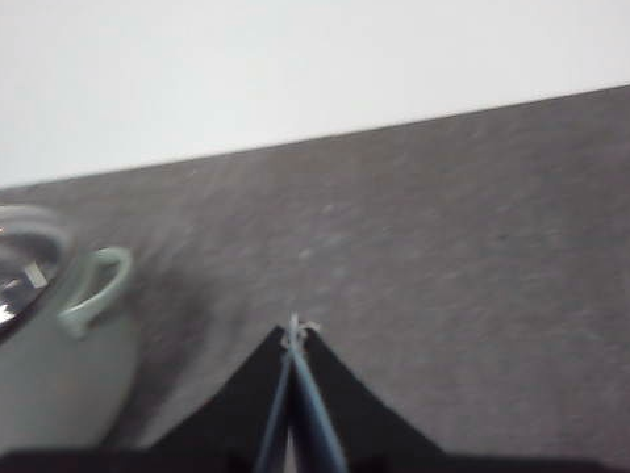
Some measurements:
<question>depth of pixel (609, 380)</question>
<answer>Approximately 0.387 meters.</answer>
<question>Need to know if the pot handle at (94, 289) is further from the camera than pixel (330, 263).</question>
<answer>No</answer>
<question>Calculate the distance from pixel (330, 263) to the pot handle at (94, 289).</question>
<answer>That's roughly 0.225 meters.</answer>
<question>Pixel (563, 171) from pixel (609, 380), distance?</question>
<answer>That's roughly 0.266 meters.</answer>
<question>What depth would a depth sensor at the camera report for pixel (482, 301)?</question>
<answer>Somewhere near 0.470 meters.</answer>
